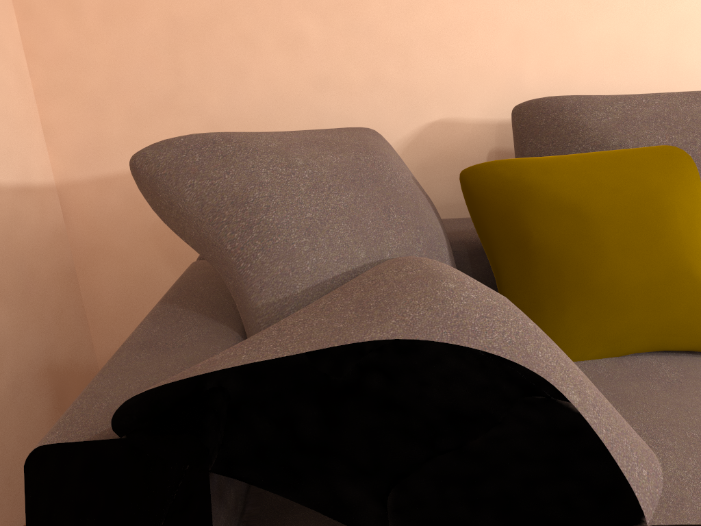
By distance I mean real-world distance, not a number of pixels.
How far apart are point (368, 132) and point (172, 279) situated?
3.12ft

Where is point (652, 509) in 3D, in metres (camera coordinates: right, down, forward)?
(0.44, 0.36, 0.89)

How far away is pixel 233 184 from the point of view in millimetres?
1172

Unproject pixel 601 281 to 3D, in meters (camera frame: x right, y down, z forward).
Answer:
(0.54, 0.04, 1.30)

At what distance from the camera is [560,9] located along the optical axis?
1.81 metres

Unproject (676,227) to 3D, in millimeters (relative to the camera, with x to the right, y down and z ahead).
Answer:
(712, -77, 1327)

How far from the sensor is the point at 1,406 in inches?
67.6

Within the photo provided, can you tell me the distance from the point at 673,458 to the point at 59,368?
1.82 m

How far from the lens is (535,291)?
1.36m

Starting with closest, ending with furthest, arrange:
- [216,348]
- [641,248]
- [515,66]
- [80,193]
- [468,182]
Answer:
1. [216,348]
2. [641,248]
3. [468,182]
4. [515,66]
5. [80,193]

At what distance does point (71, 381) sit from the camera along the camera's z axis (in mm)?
2099

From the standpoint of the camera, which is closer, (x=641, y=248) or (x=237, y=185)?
(x=237, y=185)

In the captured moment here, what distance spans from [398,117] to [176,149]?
920 mm

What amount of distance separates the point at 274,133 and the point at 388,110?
0.65 meters

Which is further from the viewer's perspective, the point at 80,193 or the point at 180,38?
the point at 80,193

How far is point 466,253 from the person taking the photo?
5.26 feet

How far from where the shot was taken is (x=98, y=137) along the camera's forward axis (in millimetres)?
2001

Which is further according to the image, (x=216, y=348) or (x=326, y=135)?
(x=326, y=135)

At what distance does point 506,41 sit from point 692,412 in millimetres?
1204

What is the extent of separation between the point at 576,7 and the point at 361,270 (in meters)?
1.18

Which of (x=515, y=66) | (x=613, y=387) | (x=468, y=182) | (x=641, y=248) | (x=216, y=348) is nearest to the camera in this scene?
(x=216, y=348)

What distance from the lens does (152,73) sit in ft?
6.31

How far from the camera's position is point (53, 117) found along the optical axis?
78.1 inches
